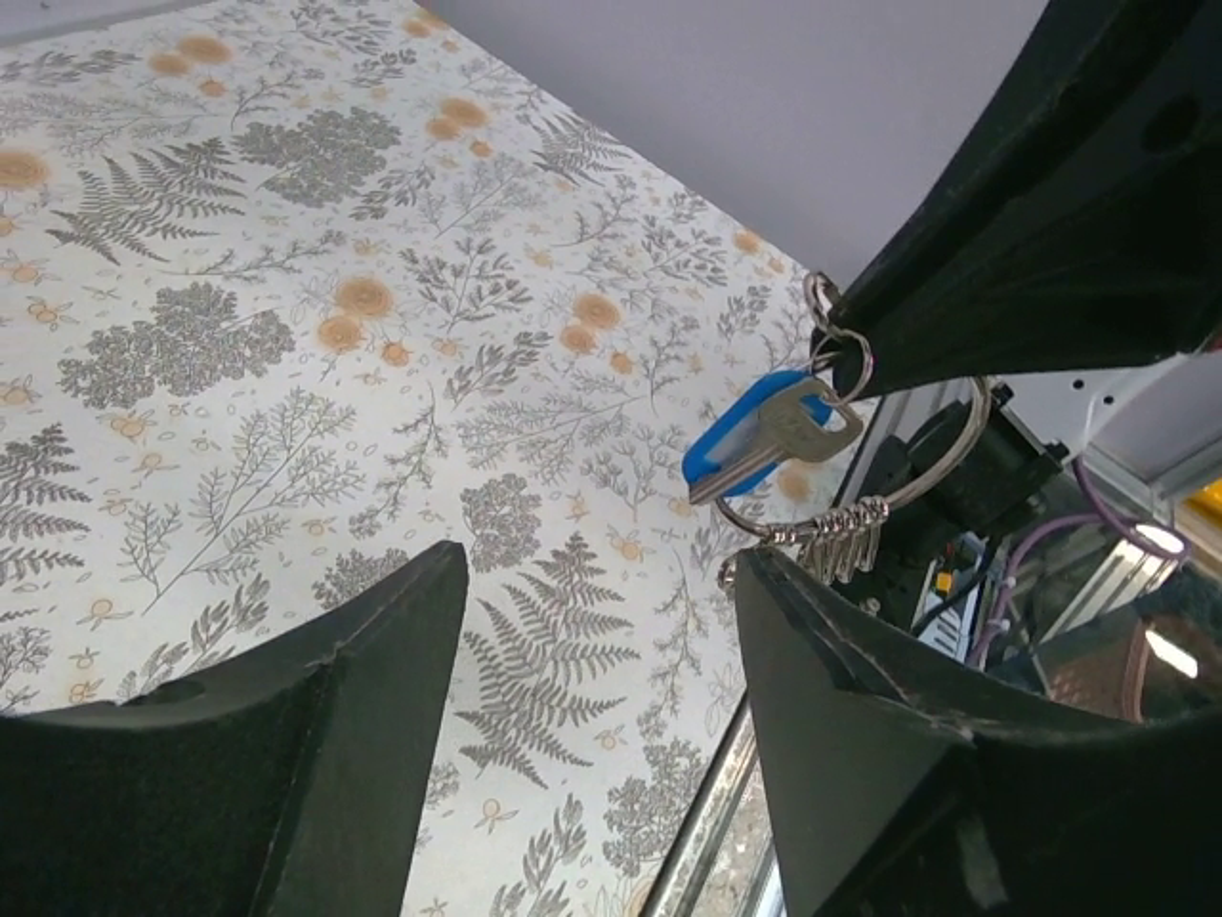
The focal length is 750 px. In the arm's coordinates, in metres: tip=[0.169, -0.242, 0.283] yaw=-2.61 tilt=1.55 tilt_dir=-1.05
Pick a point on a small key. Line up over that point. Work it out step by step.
Small key: at (787, 434)
Where the gripper would land: (407, 845)
Error right in the image ≈ 0.047 m
Error up in the image ≈ 0.043 m
Image right, in the arm's axes = (cos(yaw), sin(yaw)) = (cos(-2.61), sin(-2.61)) = (-0.862, -0.507)
Image up, in the arm's axes = (-sin(yaw), cos(yaw)) = (0.507, -0.862)
Move = error right × image right + error up × image up = 0.047 × (-0.862, -0.507) + 0.043 × (0.507, -0.862) = (-0.019, -0.061) m
Goal = tip + move = (0.169, -0.242) + (-0.019, -0.061) = (0.150, -0.303) m
Length of the move = √((-0.019)² + (-0.061)²) = 0.064 m
Lined up already (within 0.02 m)? 0.064 ≥ 0.02, so no
